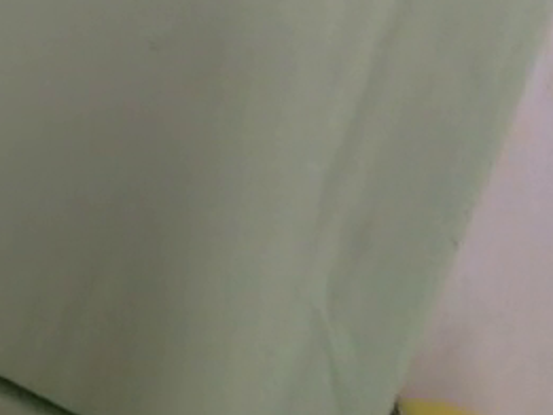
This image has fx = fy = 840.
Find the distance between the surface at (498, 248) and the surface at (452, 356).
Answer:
1.5 centimetres
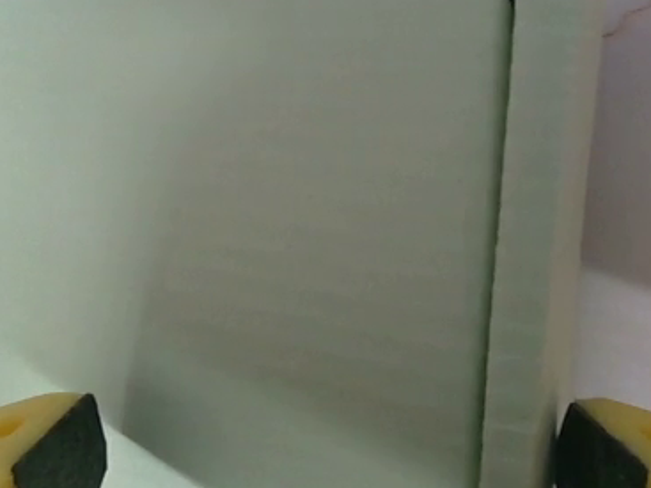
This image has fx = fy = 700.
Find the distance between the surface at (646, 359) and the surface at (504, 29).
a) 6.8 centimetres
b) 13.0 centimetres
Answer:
a
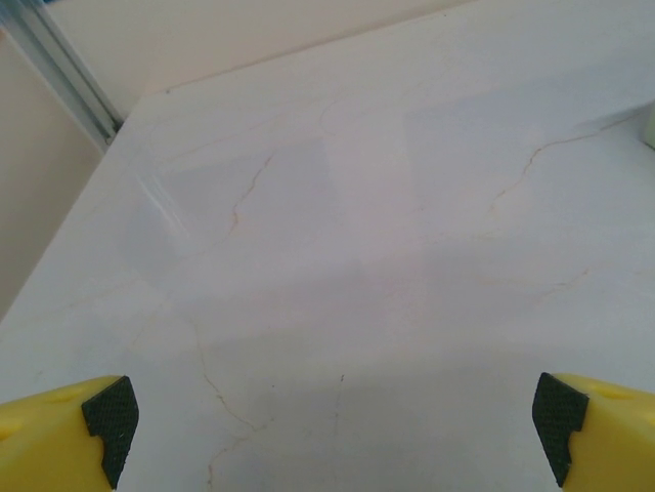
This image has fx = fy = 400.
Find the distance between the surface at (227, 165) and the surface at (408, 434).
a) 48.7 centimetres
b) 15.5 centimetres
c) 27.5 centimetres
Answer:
c
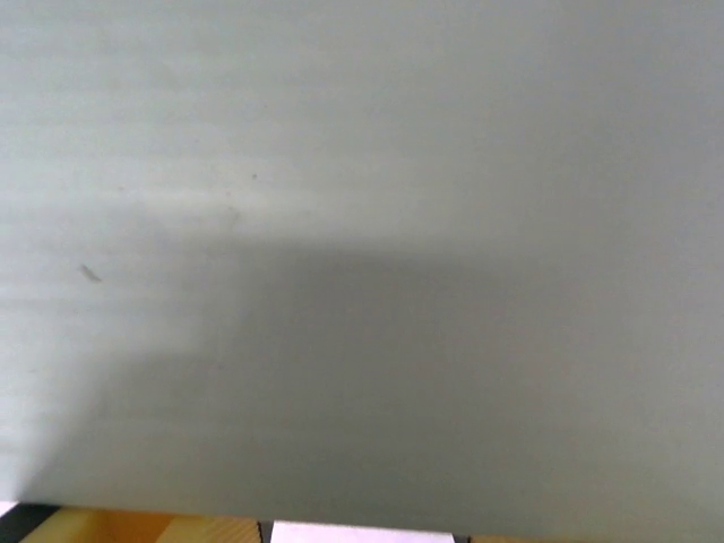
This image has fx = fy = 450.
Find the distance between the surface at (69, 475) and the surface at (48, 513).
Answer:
0.5 centimetres
